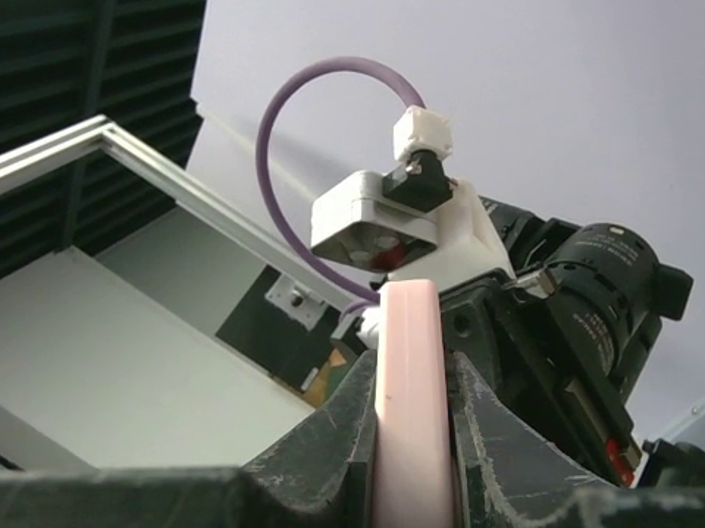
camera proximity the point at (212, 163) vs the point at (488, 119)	the point at (488, 119)
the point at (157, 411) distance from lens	3161 mm
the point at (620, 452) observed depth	238 mm
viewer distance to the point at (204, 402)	3250 mm
